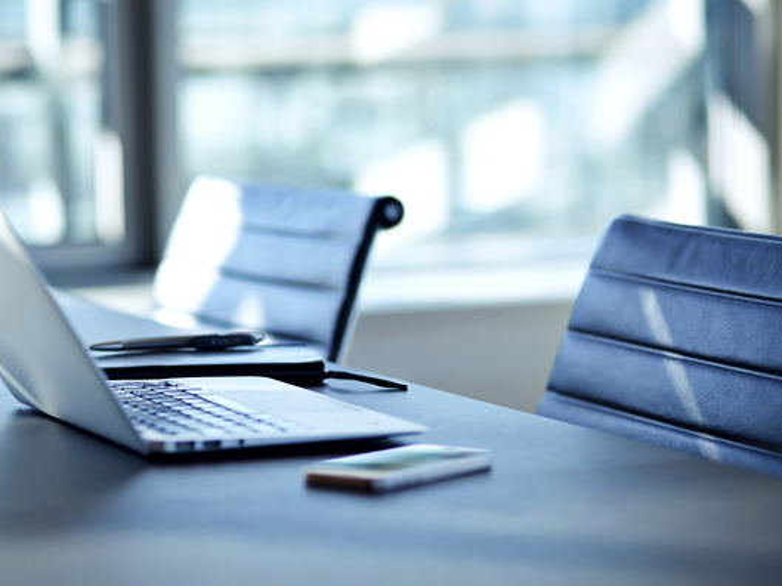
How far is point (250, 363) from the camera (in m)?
2.078
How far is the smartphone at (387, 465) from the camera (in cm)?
169.0
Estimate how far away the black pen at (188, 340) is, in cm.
217.3
